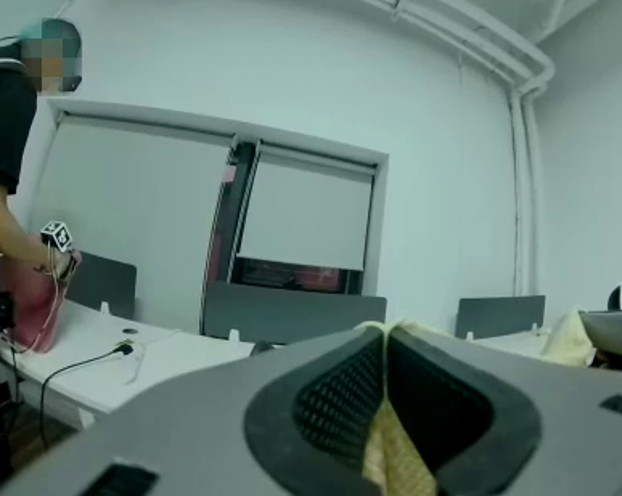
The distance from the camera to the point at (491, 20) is 0.84 m.
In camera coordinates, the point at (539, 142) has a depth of 1.28 m.
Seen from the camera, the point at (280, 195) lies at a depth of 1.35 m.
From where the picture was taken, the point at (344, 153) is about 1.30 m away.
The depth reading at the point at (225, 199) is 1.33 m.
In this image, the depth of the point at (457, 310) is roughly 1.23 m.
